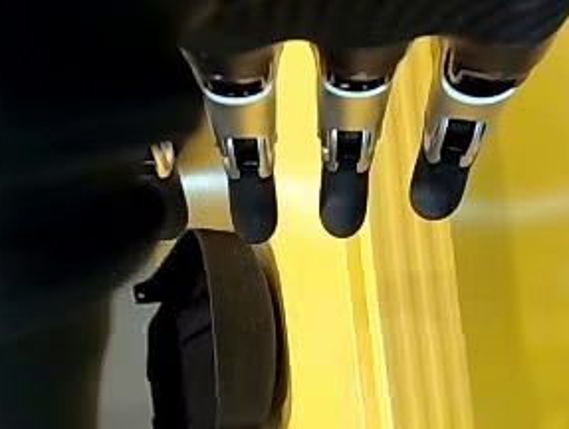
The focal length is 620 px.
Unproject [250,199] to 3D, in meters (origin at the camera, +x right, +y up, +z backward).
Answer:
(-0.008, 0.003, -0.154)

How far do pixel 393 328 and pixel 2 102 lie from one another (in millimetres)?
200

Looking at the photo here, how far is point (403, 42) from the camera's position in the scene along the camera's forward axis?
89 millimetres

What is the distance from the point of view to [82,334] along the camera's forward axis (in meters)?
0.08

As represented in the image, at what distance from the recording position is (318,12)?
7.8 cm

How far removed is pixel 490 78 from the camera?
0.12 metres

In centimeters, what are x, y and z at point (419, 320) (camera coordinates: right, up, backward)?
(5.4, -4.2, -24.5)

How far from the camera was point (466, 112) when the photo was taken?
13.2cm

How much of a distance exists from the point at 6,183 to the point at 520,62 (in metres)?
0.08

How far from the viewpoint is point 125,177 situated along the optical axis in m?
0.08

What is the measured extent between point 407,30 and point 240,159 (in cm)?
6.9

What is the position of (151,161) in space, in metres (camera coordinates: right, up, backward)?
(-0.017, 0.006, -0.085)

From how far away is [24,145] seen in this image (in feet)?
0.21

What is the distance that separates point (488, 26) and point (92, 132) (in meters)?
0.05

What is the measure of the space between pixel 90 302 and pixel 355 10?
4.7cm

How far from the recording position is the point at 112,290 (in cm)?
7.9

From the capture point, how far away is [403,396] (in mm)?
235
